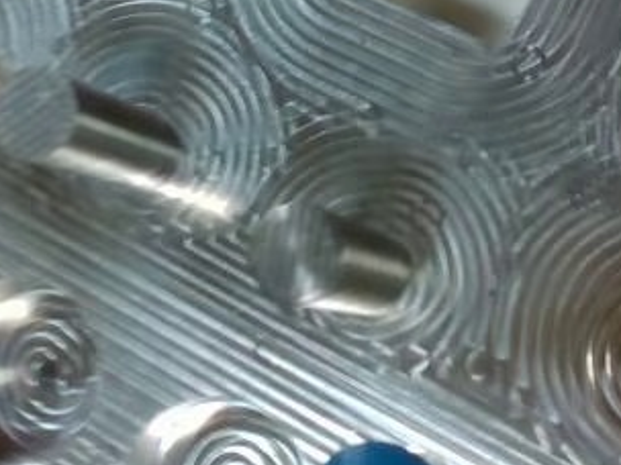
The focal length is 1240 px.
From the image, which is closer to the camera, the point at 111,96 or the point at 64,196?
the point at 111,96

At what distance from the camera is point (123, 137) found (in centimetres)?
23.3

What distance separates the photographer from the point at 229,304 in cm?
24.6

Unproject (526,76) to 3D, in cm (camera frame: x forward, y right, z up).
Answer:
(23.4, 4.0, 2.9)

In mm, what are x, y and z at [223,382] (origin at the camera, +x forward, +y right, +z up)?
(246, -17, -30)

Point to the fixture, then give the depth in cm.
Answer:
(315, 188), 24.2 cm

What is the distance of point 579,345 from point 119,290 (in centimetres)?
9.2

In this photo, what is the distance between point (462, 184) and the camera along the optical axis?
0.235 metres

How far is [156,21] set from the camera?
255mm

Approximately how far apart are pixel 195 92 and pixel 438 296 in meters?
0.065

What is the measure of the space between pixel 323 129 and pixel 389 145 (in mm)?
14

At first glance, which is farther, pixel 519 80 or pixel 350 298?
pixel 519 80

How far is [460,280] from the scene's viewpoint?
0.234 m

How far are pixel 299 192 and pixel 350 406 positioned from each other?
0.140 feet

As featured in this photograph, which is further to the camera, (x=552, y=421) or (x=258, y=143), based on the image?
(x=258, y=143)

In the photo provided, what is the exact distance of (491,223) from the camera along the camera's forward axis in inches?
9.19

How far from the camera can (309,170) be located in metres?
0.244

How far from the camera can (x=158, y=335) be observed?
0.250 m
